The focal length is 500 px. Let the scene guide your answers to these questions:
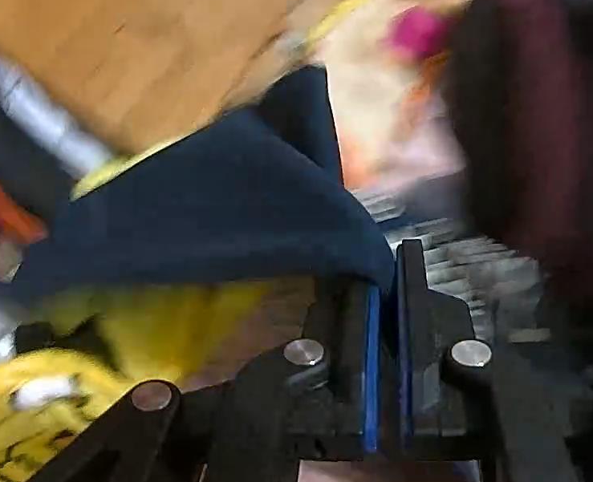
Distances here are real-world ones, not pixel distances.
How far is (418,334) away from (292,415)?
27mm

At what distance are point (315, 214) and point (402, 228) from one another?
5.62 inches

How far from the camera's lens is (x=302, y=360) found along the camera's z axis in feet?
0.260

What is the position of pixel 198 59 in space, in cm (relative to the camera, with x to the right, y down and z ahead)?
(-8.7, -14.9, 39.3)

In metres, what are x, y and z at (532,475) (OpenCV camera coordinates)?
(0.027, 0.030, 0.051)

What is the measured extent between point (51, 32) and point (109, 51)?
0.181ft

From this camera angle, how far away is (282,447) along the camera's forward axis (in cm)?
6.4

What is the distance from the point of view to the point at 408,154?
0.289 metres

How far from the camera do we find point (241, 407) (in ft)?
0.229

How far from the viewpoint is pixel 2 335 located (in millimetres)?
241

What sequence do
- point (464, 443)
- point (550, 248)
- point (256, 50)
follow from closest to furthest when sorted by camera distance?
point (464, 443) → point (550, 248) → point (256, 50)

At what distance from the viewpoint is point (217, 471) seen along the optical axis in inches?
2.30

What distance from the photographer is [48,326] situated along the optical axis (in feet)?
0.811

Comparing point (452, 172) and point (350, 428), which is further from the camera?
point (452, 172)

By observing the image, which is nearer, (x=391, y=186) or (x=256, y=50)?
(x=391, y=186)

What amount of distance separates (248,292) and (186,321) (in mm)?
34

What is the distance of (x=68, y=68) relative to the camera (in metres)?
0.343
